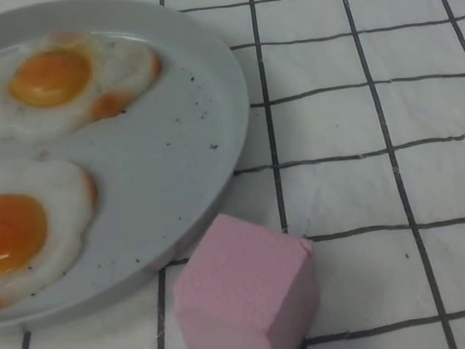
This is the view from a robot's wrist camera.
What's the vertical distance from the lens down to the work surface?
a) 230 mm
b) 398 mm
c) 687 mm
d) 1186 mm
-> a
